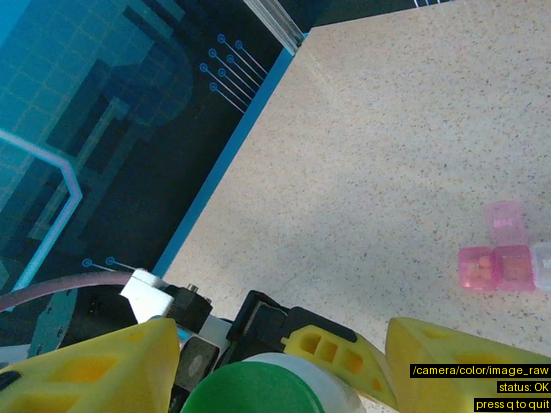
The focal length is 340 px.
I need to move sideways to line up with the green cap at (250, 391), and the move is 8mm to the left.
